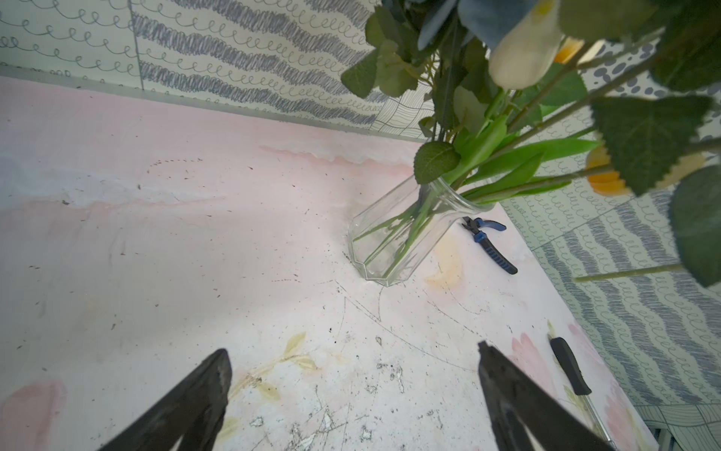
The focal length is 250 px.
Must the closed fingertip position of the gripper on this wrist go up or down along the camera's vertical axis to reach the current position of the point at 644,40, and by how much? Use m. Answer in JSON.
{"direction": "up", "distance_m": 0.110}

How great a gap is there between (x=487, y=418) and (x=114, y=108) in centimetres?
60.7

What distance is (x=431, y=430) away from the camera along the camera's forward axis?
29.3 cm

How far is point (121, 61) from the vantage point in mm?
330

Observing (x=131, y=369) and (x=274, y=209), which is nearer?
(x=131, y=369)

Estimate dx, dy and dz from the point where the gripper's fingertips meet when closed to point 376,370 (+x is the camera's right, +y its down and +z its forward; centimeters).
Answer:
(2.4, 11.7, 20.4)

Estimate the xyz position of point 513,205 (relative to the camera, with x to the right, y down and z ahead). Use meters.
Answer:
(0.459, -0.040, 0.733)

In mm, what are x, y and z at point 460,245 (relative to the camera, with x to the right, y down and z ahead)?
(211, 48, 505)

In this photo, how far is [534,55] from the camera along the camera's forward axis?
137 millimetres

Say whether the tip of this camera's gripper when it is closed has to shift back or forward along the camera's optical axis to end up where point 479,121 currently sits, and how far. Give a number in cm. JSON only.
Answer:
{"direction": "forward", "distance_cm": 9.0}

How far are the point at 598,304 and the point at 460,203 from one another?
24.29 inches

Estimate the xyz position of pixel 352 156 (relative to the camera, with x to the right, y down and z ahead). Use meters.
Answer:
(-0.007, -0.115, 0.490)

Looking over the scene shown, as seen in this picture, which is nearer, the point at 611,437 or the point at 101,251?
the point at 101,251

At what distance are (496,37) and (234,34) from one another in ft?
1.175

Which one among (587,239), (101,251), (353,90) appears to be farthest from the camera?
(587,239)

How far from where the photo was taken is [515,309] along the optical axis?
0.481m

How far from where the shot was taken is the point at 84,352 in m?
0.198

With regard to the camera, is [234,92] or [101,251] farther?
[234,92]

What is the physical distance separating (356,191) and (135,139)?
12.05 inches

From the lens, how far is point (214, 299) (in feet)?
0.850

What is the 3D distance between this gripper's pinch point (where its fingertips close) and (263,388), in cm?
19.7

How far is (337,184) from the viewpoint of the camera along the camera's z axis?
42.9 centimetres

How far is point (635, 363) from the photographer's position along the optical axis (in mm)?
540

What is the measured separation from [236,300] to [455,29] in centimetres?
28.9

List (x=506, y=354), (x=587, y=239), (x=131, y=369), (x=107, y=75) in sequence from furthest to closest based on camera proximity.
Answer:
1. (x=587, y=239)
2. (x=506, y=354)
3. (x=107, y=75)
4. (x=131, y=369)

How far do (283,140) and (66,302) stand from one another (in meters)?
0.311

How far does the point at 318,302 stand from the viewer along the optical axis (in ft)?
1.012
